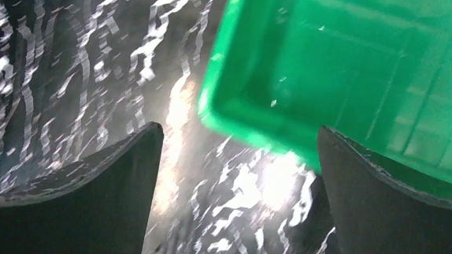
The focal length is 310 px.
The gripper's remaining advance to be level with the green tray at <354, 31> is 12 centimeters.
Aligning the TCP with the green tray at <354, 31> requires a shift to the right.
